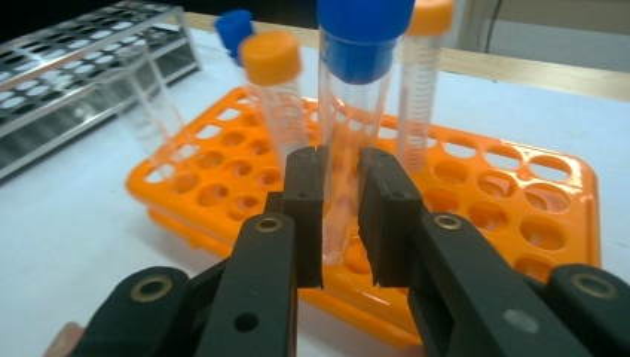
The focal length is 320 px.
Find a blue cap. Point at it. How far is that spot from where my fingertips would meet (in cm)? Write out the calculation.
Where the fingertips would meet: at (340, 197), depth ≈ 11.2 cm
Blue cap: at (232, 26), depth ≈ 13.4 cm
Ahead = object depth − fingertip depth = 13.4 − 11.2 = 2.2 cm
Right of the fingertips ≈ -4.3 cm
Down from the fingertips ≈ -7.0 cm
Straight-line distance = √(ahead² + right² + down²) = √(2.2² + (-4.3)² + (-7.0)²) = 8.5 cm
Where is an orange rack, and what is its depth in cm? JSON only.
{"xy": [519, 188], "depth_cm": 16.2}
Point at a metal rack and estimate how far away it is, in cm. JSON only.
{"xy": [54, 60], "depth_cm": 28.0}
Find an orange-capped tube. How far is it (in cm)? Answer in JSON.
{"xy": [269, 49], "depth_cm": 11.0}
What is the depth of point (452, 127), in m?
0.275
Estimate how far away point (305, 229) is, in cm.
7.9
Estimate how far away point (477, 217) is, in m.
0.156
